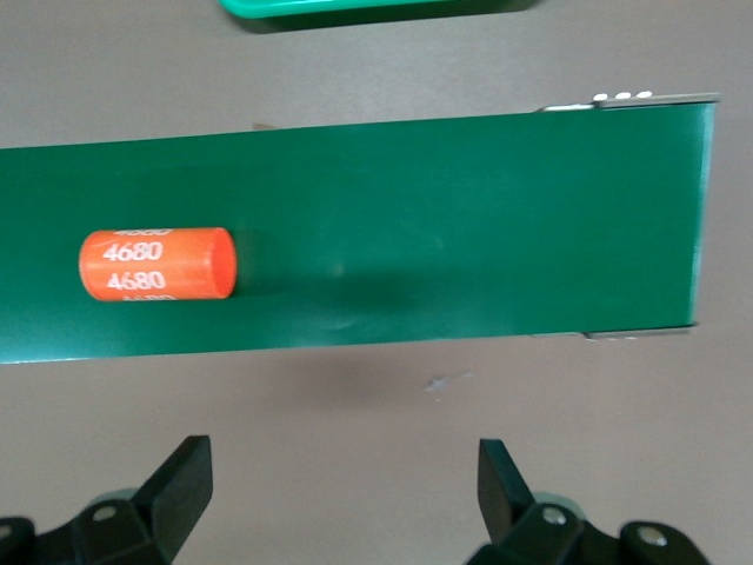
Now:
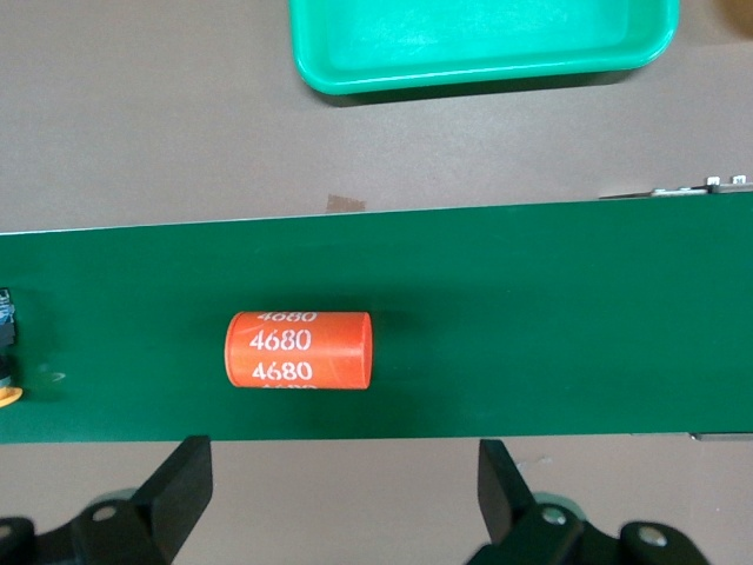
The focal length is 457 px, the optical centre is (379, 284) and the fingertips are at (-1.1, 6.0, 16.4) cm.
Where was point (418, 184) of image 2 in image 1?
[339, 110]
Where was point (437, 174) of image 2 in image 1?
[356, 101]
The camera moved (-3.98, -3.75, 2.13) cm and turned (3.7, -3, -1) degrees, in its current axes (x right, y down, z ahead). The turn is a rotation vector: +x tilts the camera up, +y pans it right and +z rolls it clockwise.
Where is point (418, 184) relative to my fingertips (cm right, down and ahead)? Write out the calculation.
Match in image 1: (339, 110)
Lens distortion: small
Corrected for the turn = (339, 110) rotated by (-3.7, 3, 1) degrees = (366, 143)
Shift in x = 366 - 418 = -52 px
Pixels from centre = 366 - 379 = -13 px
Depth = (focal length × move right - pixels from centre × move ahead) / shift = (457 × (-3.98) - (-13) × 2.13) / (-52) = (-1818.86 - (-27.69)) / (-52) = -1791.17 / (-52) = 34.4 cm
Right of the camera = (x - centre x) × depth / focal length = (418 - 379) × 34.4 / 457 = 2.9 cm
Down from the camera = (y - centre y) × depth / focal length = (184 - 284) × 34.4 / 457 = -7.5 cm
From the fingertips = (right, down, depth) - fingertips = (2.9, -7.5, 34.4) - (-1.1, 6.0, 16.4) = (4.0, -13.5, 18.0) cm
Between the fingers? no
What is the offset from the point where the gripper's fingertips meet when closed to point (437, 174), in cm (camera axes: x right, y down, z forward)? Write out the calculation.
Match in image 1: (356, 101)
Lens distortion: small
Corrected for the turn = (356, 101) rotated by (-3.7, 3, 1) degrees = (383, 134)
Shift in x = 383 - 437 = -54 px
Pixels from centre = 383 - 379 = 4 px
Depth = (focal length × move right - pixels from centre × move ahead) / shift = (457 × (-3.98) - 4 × 2.13) / (-54) = (-1818.86 - 8.52) / (-54) = -1827.38 / (-54) = 33.8 cm
Right of the camera = (x - centre x) × depth / focal length = (437 - 379) × 33.8 / 457 = 4.3 cm
Down from the camera = (y - centre y) × depth / focal length = (174 - 284) × 33.8 / 457 = -8.1 cm
From the fingertips = (right, down, depth) - fingertips = (4.3, -8.1, 33.8) - (-1.1, 6.0, 16.4) = (5.4, -14.1, 17.4) cm
Between the fingers? no
